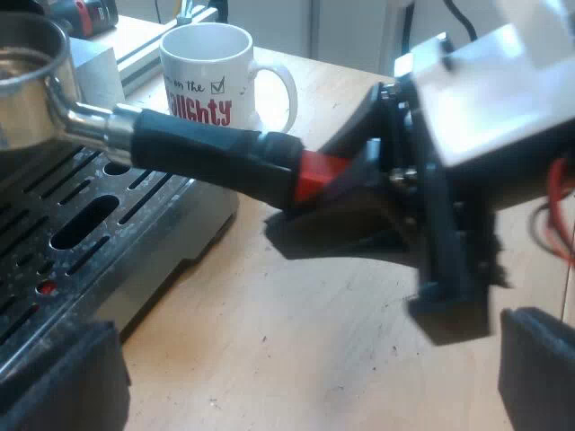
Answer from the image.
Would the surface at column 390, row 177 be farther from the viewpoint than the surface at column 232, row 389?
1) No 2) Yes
1
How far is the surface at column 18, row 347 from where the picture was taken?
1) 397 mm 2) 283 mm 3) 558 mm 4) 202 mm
2
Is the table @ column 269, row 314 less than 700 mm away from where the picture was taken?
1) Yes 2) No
1
